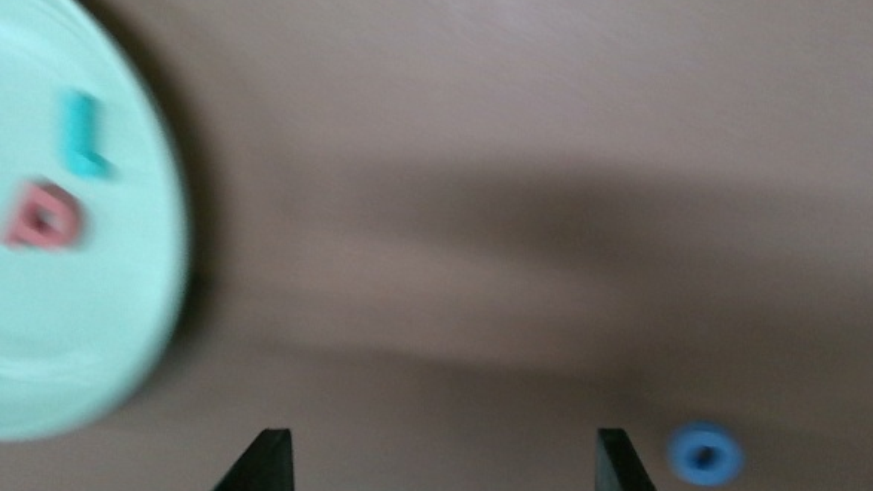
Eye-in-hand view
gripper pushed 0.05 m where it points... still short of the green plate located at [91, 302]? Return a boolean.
true
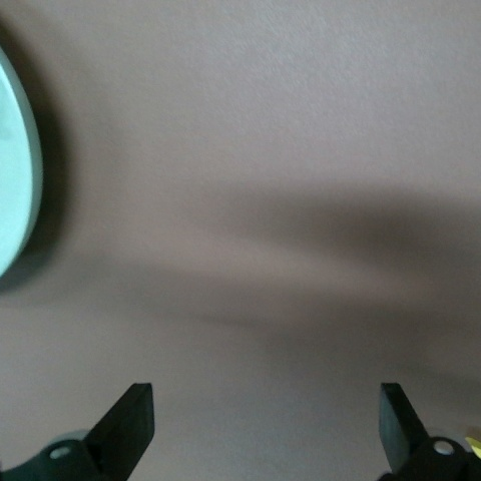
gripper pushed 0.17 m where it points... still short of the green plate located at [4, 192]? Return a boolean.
false
